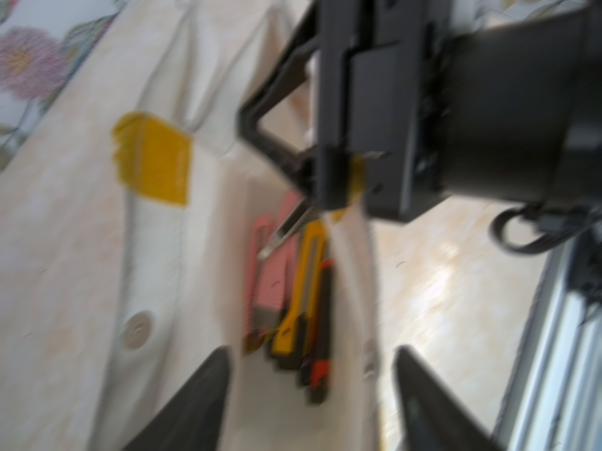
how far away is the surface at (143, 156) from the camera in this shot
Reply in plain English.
Looks like 12.0 cm.
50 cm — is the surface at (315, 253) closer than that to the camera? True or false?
True
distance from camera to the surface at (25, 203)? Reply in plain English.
The camera is 35.9 cm from the surface at (25, 203).
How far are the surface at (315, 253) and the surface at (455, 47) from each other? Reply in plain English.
Roughly 23.0 cm in a straight line.
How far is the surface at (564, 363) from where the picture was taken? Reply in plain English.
I'd say 30.1 cm.
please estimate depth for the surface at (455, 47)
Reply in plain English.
Depth: 7.5 cm.
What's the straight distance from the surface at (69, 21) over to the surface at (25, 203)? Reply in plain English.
They're about 25.0 cm apart.
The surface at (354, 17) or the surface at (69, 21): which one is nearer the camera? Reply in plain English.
That would be the surface at (354, 17).
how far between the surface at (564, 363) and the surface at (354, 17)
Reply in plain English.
Around 44.5 cm, point to point.
